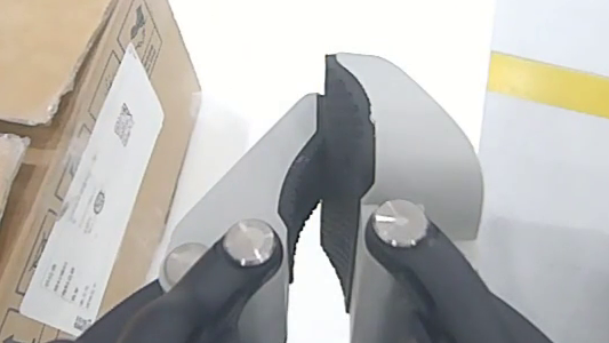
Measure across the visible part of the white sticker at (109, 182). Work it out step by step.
Physical size ≈ 12.8 cm
Edges: (52, 326), (150, 83)
Size in pixels = √((150 - 52)² + (326 - 83)²) = 262 px
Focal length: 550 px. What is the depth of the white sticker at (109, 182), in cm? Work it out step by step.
Depth = focal length × physical size / size in pixels = 550 × 12.8 / 262 = 26.9 cm
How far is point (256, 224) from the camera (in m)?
0.088
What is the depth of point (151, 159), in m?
0.323
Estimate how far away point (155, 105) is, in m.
0.320
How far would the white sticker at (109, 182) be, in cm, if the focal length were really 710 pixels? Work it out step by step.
Depth = focal length × physical size / size in pixels = 710 × 12.8 / 262 = 34.7 cm
